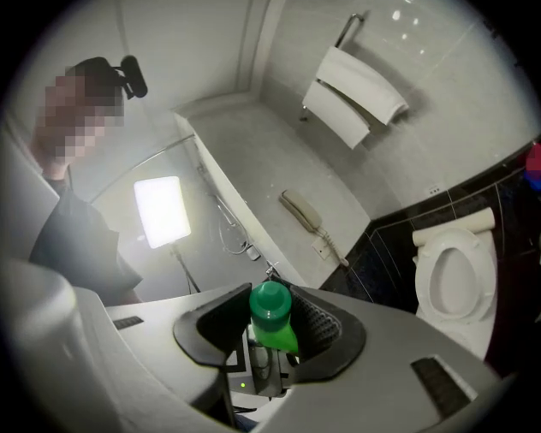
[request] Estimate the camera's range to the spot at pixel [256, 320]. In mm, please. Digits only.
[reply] 89
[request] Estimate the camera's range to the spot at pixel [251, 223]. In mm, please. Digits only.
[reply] 658
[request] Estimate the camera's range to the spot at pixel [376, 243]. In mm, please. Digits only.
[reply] 647
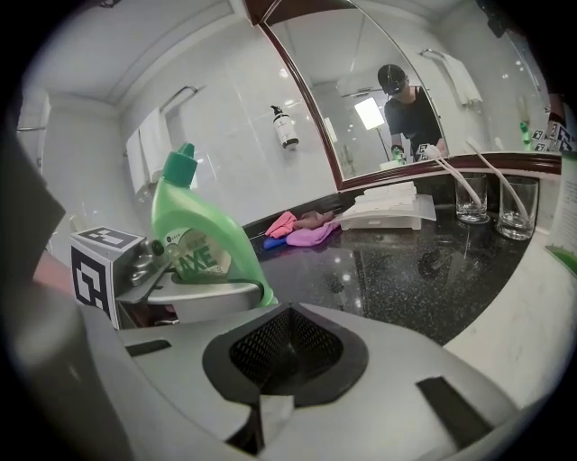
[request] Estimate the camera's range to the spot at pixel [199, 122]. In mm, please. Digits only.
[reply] 458
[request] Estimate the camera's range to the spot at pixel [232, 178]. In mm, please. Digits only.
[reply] 532
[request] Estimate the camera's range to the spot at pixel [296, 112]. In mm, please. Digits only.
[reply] 441
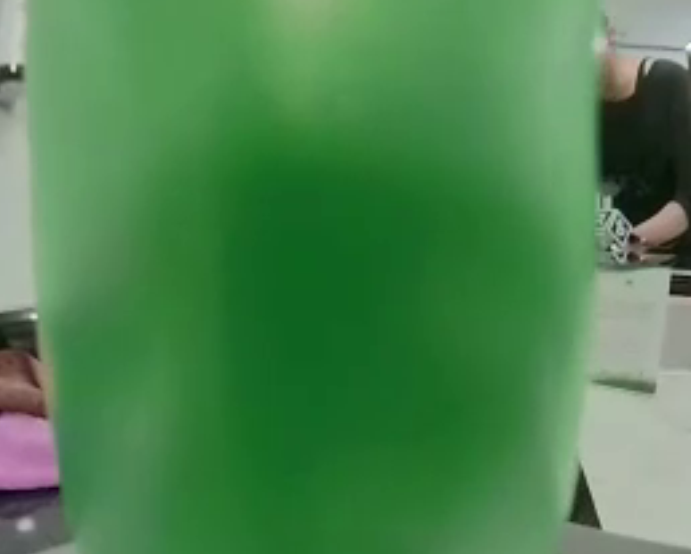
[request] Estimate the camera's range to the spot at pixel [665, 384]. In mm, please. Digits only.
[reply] 409
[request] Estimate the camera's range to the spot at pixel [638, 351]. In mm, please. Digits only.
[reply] 403
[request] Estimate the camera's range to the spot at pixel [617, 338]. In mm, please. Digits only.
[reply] 420
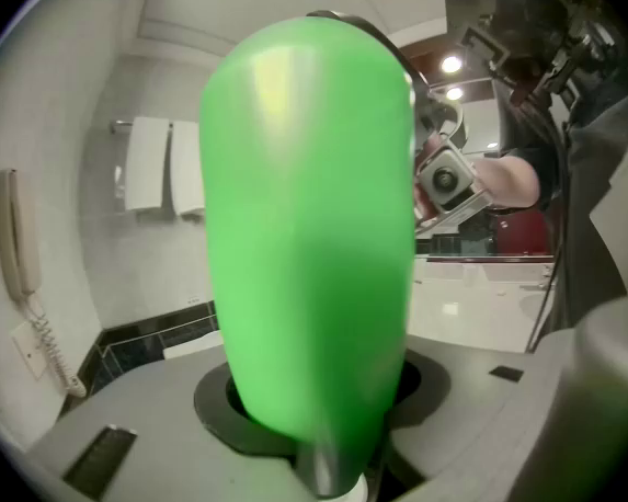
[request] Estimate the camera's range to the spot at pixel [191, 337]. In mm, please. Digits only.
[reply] 575
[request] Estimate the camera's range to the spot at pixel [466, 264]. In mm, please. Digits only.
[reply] 714
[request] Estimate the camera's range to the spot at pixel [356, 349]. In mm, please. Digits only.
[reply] 47
